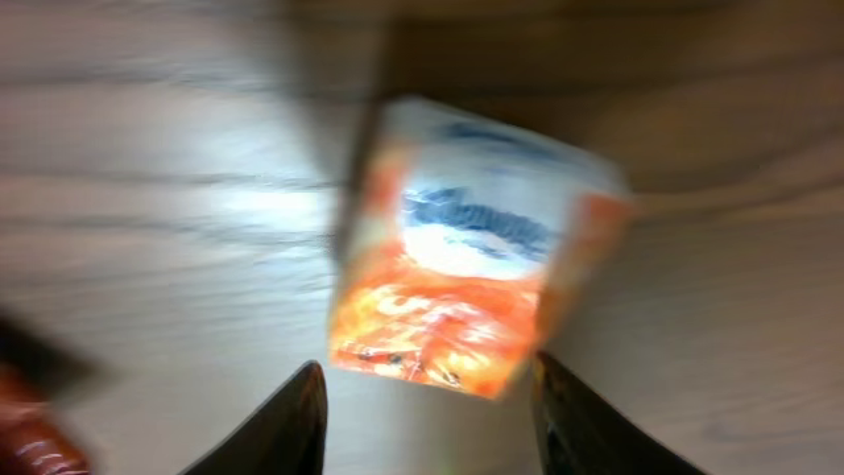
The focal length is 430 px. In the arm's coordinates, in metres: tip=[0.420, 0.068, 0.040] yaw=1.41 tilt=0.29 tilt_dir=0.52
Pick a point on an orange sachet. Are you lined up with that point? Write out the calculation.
Orange sachet: pixel (493, 218)
Going straight down, the gripper lands at: (407, 345)
Gap right in the image ≈ 0.018 m
Gap up in the image ≈ 0.035 m
Image right, in the arm's axes = (cos(yaw), sin(yaw)) = (cos(1.41), sin(1.41)) = (0.160, 0.987)
Image up, in the arm's axes = (-sin(yaw), cos(yaw)) = (-0.987, 0.160)
Move = gap right × image right + gap up × image up = 0.018 × (0.160, 0.987) + 0.035 × (-0.987, 0.160) = (-0.032, 0.023) m
New position = tip + move = (0.420, 0.068) + (-0.032, 0.023) = (0.388, 0.091) m
Distance to move = √((-0.032)² + 0.023²) = 0.039 m
Lined up (within 0.02 m)? 0.039 ≥ 0.02, so no
